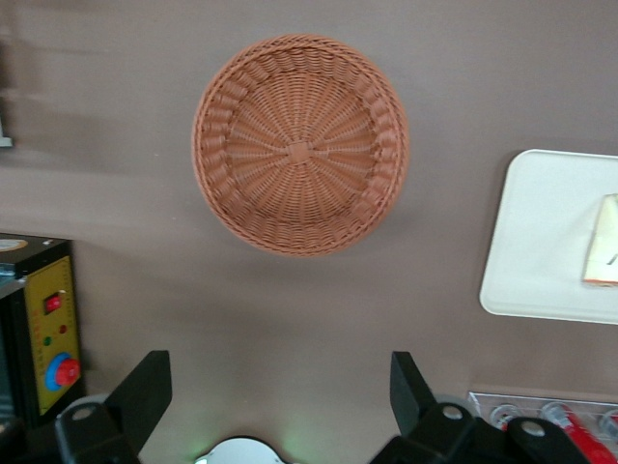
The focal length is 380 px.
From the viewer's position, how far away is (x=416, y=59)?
52.2cm

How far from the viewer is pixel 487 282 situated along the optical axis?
608 millimetres

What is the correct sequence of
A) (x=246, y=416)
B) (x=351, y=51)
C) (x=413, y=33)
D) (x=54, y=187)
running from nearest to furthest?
(x=351, y=51), (x=413, y=33), (x=54, y=187), (x=246, y=416)

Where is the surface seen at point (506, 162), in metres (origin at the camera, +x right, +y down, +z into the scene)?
(0.291, -0.111, 0.557)

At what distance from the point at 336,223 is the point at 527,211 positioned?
29.6 centimetres

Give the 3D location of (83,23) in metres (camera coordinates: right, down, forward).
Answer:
(-0.320, -0.299, 0.522)

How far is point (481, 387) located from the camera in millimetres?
665

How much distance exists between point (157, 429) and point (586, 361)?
78.7 centimetres

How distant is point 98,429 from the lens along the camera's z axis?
0.098 metres

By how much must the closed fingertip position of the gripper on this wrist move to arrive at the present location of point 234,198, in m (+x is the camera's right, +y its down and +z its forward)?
(-0.104, -0.110, 0.396)

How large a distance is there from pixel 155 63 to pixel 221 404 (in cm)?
58.3

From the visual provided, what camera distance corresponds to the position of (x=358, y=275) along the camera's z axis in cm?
61.3

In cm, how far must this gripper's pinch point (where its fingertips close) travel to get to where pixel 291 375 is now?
54.3

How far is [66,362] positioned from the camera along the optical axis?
1.985 feet

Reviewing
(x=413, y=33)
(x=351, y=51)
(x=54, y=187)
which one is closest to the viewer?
(x=351, y=51)

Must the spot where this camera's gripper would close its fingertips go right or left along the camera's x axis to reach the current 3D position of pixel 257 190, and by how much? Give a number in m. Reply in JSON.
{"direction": "left", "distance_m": 0.070}

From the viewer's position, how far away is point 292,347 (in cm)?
65.4

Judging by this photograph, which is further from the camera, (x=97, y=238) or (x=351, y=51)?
(x=97, y=238)

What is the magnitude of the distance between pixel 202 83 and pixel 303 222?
250 millimetres

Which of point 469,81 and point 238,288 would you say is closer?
point 469,81

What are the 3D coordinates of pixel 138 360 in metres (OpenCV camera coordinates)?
(-0.311, 0.221, 0.670)

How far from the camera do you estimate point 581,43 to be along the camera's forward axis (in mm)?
510

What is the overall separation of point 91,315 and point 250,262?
30.1cm

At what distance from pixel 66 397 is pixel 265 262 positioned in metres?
0.411

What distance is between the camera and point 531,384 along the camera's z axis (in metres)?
0.660

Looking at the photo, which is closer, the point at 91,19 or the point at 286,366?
the point at 91,19

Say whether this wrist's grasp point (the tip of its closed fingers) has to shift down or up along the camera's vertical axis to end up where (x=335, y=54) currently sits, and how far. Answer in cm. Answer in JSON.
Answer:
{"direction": "up", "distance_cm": 28.5}
